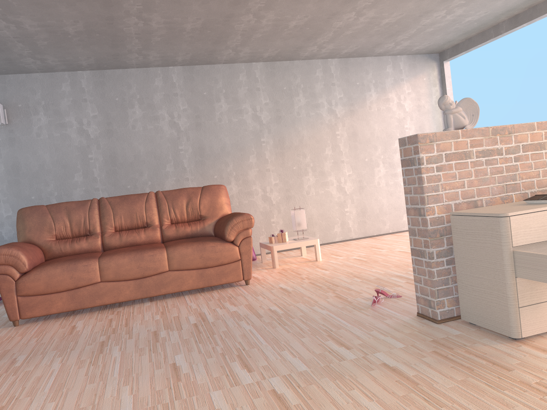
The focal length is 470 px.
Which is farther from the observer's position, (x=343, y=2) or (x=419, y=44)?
(x=419, y=44)

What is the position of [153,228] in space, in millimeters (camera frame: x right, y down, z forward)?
(-1192, 230, 4689)

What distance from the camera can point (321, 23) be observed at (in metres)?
4.87

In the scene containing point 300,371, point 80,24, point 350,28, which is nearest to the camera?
point 300,371

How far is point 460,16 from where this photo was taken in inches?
206

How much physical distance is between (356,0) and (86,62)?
2.96 meters

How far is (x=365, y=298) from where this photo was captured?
3360 millimetres

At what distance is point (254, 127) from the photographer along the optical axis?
6.09 m

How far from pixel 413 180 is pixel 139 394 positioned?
1.80m

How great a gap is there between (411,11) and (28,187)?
15.0ft

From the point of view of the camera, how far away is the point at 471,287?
2.48m

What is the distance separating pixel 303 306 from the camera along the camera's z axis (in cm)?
335

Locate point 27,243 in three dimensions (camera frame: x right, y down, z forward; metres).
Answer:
(-2.26, 0.36, 4.35)

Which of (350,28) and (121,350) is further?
(350,28)

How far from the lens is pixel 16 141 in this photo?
534 centimetres

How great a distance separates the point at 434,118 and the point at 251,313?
471 cm

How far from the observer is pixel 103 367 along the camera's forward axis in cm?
258

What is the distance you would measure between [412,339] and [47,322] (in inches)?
114

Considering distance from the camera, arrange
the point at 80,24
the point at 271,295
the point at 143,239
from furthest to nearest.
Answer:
1. the point at 143,239
2. the point at 80,24
3. the point at 271,295

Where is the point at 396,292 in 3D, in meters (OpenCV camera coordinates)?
(0.88, 0.63, 3.41)

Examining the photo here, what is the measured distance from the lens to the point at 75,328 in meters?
3.52

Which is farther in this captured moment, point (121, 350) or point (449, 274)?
point (121, 350)

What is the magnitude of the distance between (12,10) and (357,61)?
13.9 feet
